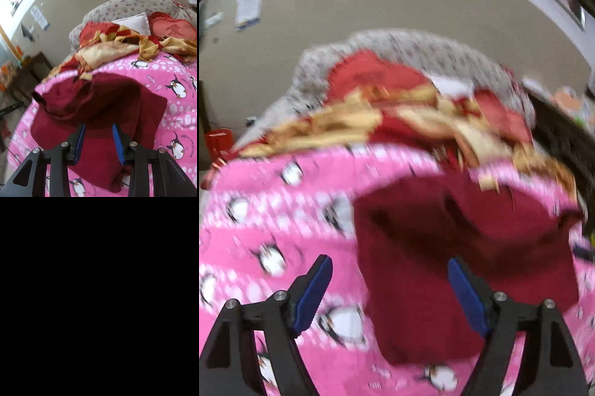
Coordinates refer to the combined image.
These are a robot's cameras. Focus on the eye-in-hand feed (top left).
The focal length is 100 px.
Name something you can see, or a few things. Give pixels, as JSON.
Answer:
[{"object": "red cushion", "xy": [176, 29]}, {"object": "quilt", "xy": [193, 105]}]

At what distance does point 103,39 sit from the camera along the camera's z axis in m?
0.406

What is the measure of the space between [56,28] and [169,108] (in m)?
1.594

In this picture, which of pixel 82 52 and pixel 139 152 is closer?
pixel 139 152

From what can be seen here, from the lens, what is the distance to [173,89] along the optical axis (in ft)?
0.535

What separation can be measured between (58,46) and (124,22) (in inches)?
47.13

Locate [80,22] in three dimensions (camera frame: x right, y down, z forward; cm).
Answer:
(-22.6, -96.8, 95.4)

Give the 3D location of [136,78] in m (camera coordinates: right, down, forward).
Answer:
(0.090, -0.048, 0.218)

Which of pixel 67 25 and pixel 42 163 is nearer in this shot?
pixel 42 163

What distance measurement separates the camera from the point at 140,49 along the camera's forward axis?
26.6cm

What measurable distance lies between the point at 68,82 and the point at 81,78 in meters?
0.060

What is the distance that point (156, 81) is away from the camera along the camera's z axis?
0.192 metres

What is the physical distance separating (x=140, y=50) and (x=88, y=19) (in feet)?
2.423

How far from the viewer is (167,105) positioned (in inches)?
6.45

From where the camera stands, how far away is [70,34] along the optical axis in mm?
833

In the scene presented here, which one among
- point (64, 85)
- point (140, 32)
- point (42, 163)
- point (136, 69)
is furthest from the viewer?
point (140, 32)

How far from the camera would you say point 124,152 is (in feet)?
0.219

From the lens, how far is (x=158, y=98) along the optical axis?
0.151m
